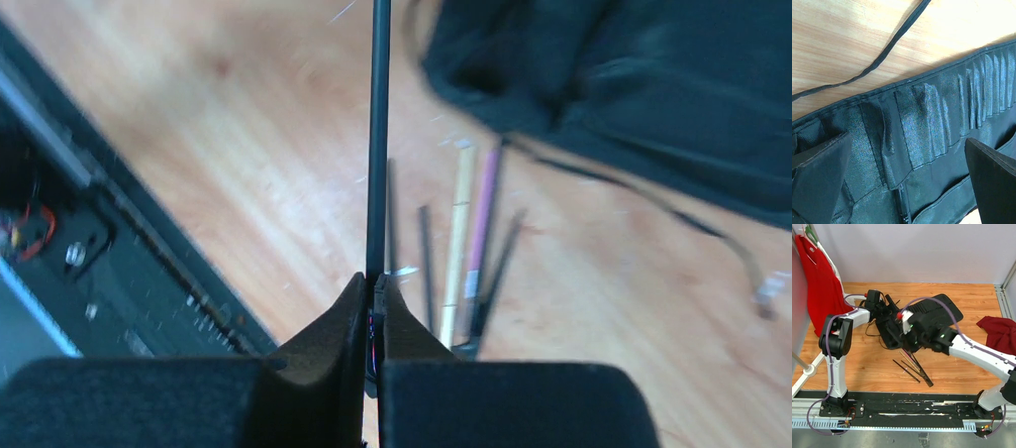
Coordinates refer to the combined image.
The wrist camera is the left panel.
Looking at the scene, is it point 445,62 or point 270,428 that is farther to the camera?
point 445,62

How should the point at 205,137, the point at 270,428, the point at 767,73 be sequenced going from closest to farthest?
the point at 270,428
the point at 767,73
the point at 205,137

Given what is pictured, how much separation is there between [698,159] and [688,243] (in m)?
0.06

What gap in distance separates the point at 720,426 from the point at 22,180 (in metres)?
0.55

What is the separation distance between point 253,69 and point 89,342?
275 mm

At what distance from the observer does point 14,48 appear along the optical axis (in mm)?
373

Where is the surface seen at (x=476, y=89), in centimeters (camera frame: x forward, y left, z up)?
(29.4, -5.4, 9.1)

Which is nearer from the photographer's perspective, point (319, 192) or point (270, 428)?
point (270, 428)

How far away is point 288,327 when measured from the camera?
34.4 cm

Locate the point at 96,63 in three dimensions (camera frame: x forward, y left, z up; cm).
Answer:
(35.9, 25.0, 13.5)

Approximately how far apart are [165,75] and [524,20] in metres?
0.28

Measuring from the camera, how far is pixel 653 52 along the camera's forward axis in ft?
0.92

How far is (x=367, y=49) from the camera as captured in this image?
317mm

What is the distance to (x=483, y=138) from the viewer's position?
1.006ft

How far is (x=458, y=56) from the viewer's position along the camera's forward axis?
297mm

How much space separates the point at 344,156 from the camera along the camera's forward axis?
326mm

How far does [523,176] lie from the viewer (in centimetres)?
30.3
